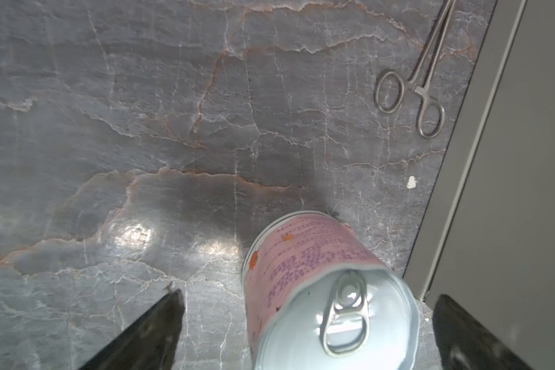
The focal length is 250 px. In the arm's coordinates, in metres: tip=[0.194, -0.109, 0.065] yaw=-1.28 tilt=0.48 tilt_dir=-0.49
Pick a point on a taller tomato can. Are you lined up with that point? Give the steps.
Taller tomato can: pixel (332, 311)
Going straight down, the gripper lands at: (303, 305)
Gap right in the image ≈ 0.011 m
Gap up in the image ≈ -0.004 m
Image right, in the arm's axes = (cos(yaw), sin(yaw)) = (cos(-1.28), sin(-1.28)) = (0.287, -0.958)
Image up, in the arm's axes = (-sin(yaw), cos(yaw)) = (0.958, 0.287)
Move = gap right * image right + gap up * image up = 0.011 * (0.287, -0.958) + (-0.004) * (0.958, 0.287) = (-0.001, -0.012) m
New position = tip + move = (0.194, -0.109) + (-0.001, -0.012) = (0.193, -0.121) m
Length of the move = sqrt((-0.001)^2 + (-0.012)^2) = 0.012 m
Lined up (within 0.02 m)? 0.012 < 0.02, so yes
